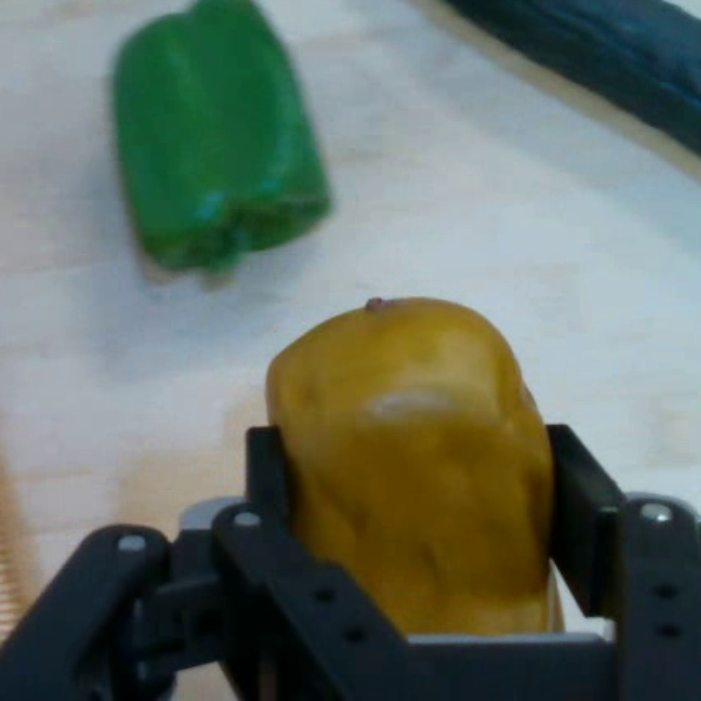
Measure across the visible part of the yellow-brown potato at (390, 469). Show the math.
Actual size ≈ 4.1 cm
Endpoints: (294, 476), (552, 460)
Size in the image = √((552 − 294)² + (476 − 460)²) = 258 px
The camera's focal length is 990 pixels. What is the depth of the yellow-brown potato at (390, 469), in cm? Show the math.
Depth = focal length × actual size ÷ size in the image = 990 × 4.1 ÷ 258 = 15.7 cm
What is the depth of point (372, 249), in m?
0.342
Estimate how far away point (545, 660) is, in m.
0.105
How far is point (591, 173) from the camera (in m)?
0.332
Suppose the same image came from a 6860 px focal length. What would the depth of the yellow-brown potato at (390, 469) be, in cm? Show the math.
Depth = focal length × actual size ÷ size in the image = 6860 × 4.1 ÷ 258 = 109.0 cm
